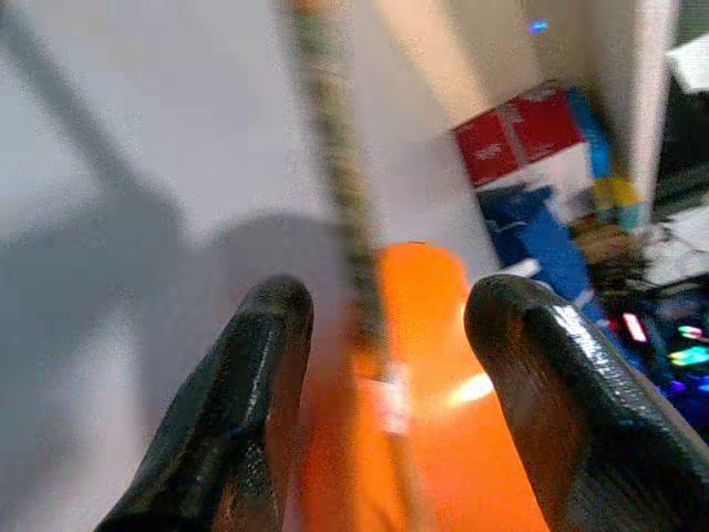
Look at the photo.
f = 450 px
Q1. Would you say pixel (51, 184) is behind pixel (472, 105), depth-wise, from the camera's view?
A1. No.

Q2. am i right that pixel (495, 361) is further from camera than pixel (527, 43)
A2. No.

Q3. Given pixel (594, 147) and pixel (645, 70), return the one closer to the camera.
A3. Pixel (645, 70) is the nearer one.

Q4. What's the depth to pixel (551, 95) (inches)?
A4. Maybe 35 inches.

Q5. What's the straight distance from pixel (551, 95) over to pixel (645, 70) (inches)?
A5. roughly 11 inches

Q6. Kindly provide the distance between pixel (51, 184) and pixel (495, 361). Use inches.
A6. 5 inches

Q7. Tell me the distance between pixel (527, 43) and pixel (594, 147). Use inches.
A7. They're about 9 inches apart.

